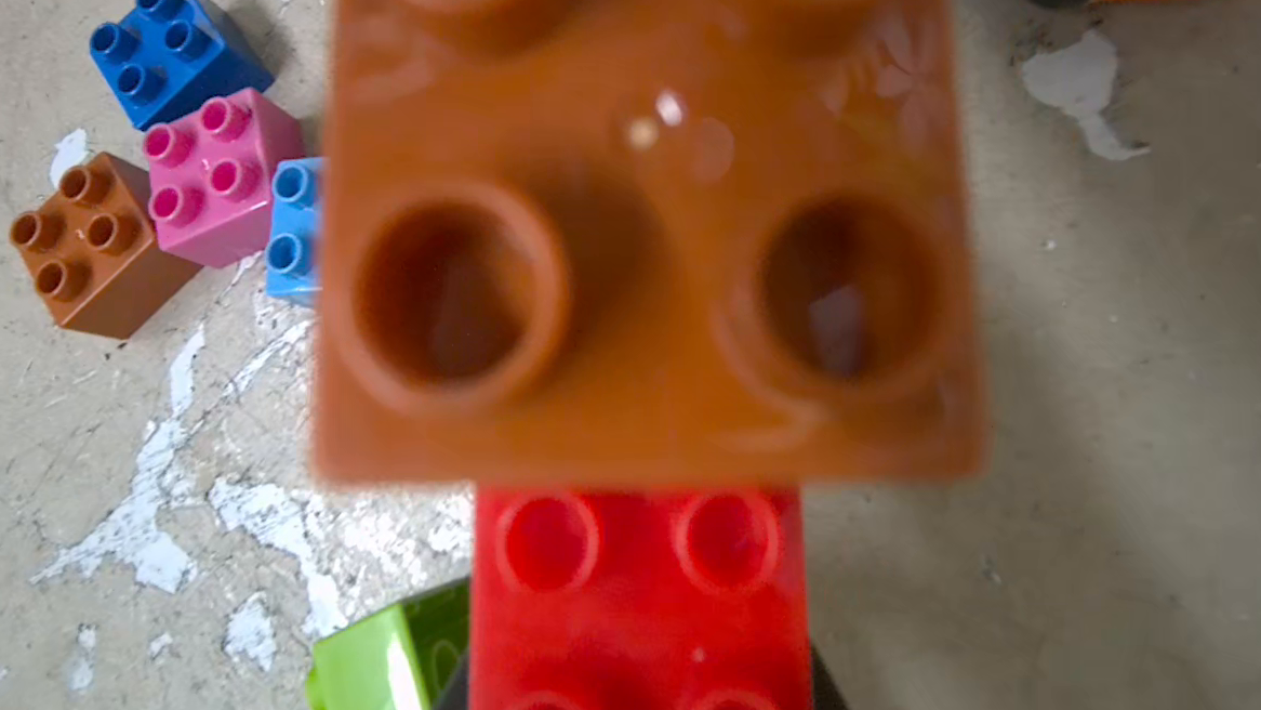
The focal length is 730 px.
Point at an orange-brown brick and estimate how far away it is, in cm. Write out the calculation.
Position in the image: (104, 272)
Endpoints: (36, 289), (149, 224)
Span in pixels = √((149 − 36)² + (289 − 224)²) = 130 px
Real span ≈ 3.1 cm
Distance from the camera = focal length × real span ÷ span in pixels = 730 × 3.1 ÷ 130 = 17.4 cm
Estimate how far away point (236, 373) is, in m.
0.189
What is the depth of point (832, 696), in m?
0.081
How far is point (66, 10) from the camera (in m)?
0.231
